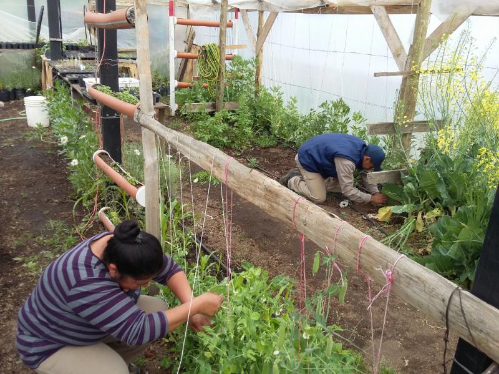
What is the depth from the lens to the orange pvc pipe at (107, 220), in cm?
399.6
